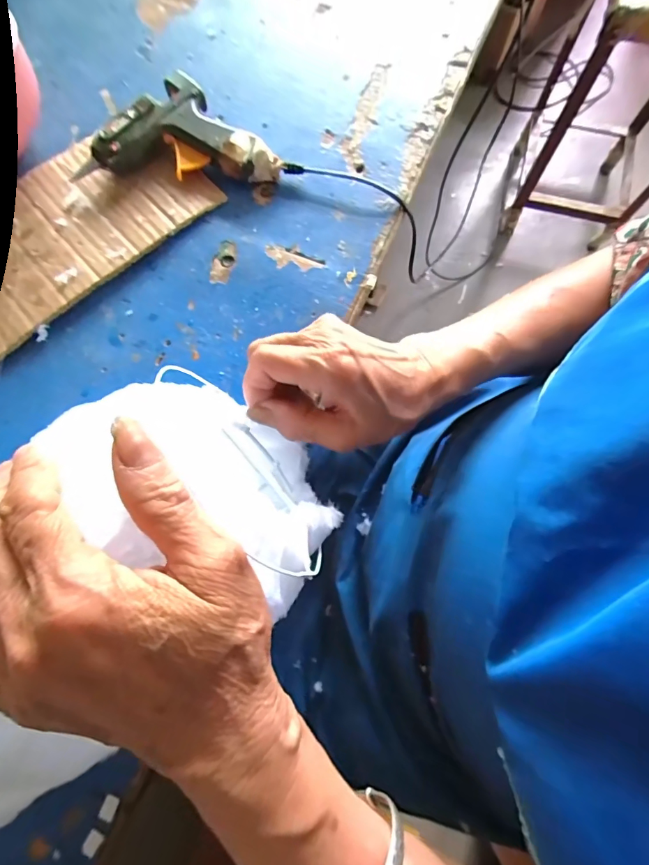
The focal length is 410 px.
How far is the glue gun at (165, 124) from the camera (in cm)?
36.4
